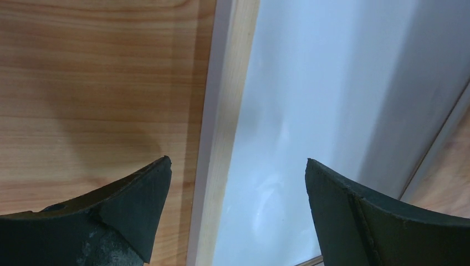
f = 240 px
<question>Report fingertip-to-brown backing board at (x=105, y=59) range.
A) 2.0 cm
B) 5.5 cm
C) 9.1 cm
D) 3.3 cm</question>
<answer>C) 9.1 cm</answer>
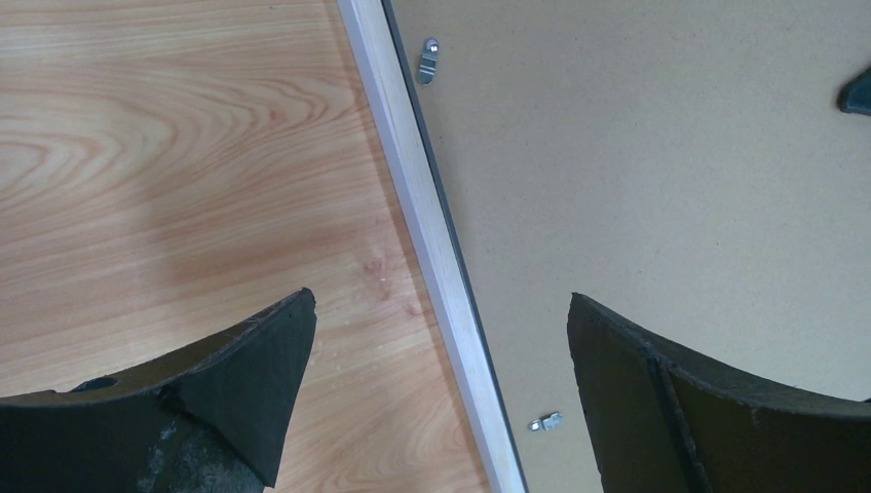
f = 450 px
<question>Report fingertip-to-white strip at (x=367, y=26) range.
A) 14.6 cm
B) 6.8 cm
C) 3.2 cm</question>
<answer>A) 14.6 cm</answer>
